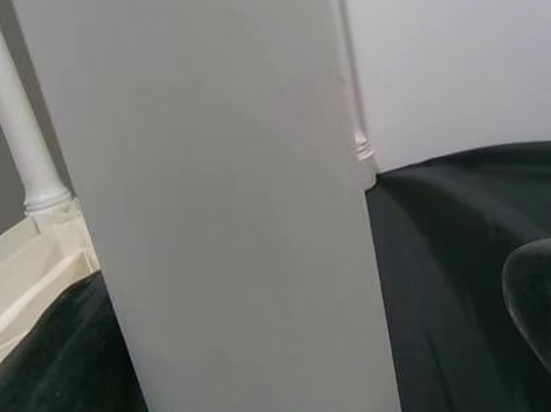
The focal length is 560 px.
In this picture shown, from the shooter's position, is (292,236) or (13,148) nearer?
(292,236)

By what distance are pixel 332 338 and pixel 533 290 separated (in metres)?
0.038

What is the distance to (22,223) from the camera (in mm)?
549

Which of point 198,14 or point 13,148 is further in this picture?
point 13,148

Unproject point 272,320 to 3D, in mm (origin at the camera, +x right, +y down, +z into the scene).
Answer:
(0, 13, 64)

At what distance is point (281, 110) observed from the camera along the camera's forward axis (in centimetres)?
6.1

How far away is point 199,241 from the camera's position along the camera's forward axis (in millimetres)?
62

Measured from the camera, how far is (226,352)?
0.213 feet

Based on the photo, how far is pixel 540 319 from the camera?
0.274ft

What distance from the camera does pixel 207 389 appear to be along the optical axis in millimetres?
67

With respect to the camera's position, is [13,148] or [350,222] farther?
[13,148]

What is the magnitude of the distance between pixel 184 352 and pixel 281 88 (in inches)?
1.28

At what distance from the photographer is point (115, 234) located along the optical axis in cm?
6.5

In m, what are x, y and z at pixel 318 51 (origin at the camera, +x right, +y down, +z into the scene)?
(0.005, -0.017, 0.063)

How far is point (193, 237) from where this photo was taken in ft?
0.204

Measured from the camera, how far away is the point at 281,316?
0.064 meters

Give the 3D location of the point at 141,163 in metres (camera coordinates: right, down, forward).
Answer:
(-0.014, -0.005, 0.061)

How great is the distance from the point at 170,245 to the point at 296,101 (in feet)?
0.070

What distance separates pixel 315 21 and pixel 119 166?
0.027 meters

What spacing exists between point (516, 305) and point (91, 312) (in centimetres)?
6.6

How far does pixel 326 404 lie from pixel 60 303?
0.037m
